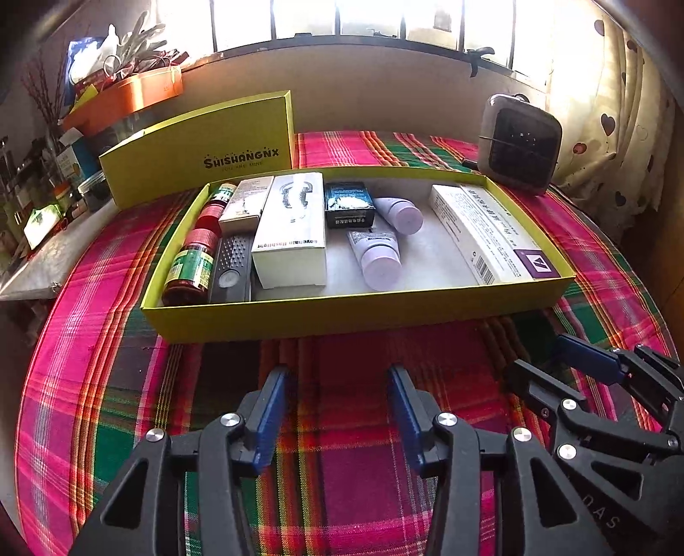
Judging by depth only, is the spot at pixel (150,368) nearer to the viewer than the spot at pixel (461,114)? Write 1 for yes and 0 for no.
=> 1
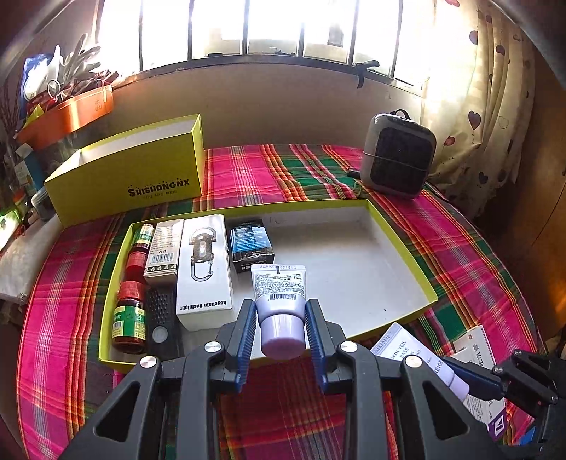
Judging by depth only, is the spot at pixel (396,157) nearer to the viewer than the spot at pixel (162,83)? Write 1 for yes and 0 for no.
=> 1
